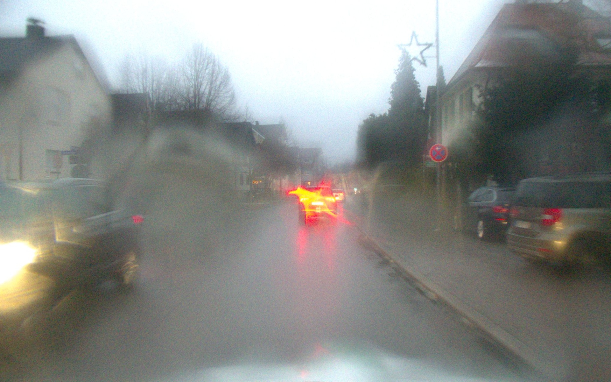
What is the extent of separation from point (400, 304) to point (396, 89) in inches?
2031

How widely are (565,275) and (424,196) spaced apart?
18082 mm

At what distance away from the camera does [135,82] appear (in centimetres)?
2803

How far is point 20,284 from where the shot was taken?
4.72m

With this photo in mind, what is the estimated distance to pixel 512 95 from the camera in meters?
18.7

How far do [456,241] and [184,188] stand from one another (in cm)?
3826

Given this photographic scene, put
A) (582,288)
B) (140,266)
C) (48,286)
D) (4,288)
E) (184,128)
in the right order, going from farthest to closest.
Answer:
(184,128)
(140,266)
(582,288)
(48,286)
(4,288)

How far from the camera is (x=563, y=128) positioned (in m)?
16.9

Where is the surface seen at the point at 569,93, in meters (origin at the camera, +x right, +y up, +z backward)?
(8.91, 3.09, -17.66)

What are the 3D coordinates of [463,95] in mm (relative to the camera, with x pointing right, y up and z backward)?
(8657, 4958, -29060)

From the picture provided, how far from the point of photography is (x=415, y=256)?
11.5m

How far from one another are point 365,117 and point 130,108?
22.3m

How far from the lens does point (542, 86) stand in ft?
56.5

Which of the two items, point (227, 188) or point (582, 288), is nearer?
point (582, 288)

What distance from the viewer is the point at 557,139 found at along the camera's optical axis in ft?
52.0

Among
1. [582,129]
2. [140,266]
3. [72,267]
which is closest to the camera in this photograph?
[72,267]

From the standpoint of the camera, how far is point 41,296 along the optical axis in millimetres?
5186

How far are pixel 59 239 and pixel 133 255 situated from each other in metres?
2.43

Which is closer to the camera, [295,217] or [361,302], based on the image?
[361,302]

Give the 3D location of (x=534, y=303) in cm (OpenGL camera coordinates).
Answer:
(293, -144, -672)

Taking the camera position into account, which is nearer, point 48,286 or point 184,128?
point 48,286

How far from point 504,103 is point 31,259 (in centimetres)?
1626

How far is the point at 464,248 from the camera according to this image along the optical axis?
12.4 metres
